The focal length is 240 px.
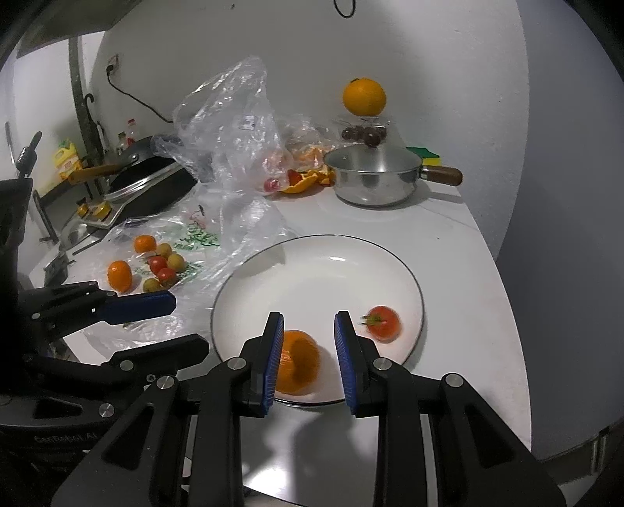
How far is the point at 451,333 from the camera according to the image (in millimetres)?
178

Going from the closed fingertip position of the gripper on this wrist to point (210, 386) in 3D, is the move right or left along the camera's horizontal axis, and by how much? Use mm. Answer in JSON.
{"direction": "left", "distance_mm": 32}

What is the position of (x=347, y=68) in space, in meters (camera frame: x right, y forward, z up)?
(0.101, 0.471, 0.476)

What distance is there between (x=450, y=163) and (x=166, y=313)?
0.697 metres

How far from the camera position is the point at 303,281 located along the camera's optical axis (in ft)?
0.816

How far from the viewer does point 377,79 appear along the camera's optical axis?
470mm

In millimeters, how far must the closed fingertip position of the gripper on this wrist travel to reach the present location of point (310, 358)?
32

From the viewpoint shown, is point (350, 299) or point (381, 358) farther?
point (350, 299)

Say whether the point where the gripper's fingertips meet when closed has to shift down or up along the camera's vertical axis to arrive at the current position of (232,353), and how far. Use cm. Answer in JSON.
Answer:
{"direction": "down", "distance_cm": 4.2}

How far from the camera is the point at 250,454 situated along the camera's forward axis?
0.122m

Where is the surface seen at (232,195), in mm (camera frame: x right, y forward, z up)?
(-94, 283, 75)

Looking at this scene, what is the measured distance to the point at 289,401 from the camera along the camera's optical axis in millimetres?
129

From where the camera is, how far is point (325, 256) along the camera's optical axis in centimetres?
26.1

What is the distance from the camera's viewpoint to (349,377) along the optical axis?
0.078 meters

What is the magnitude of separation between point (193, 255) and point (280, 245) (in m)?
0.152

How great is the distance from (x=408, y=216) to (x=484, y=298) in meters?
0.174

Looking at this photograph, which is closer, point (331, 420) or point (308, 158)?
point (331, 420)

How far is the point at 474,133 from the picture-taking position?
0.464 meters

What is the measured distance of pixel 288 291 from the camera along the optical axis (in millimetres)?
240

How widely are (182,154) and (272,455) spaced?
591 millimetres

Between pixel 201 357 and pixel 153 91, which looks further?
pixel 153 91

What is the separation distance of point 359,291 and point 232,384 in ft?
0.575

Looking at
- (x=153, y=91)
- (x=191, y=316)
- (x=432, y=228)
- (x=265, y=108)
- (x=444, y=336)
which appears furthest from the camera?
(x=153, y=91)

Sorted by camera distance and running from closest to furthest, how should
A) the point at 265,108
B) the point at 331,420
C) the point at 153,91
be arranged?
the point at 331,420, the point at 265,108, the point at 153,91

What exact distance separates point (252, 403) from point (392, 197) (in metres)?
0.336

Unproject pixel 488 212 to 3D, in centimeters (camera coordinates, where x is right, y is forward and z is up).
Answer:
(55.5, 57.8, 13.0)

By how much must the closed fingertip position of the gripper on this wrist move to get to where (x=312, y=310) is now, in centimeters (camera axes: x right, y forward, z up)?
(0.4, 8.9, -1.5)
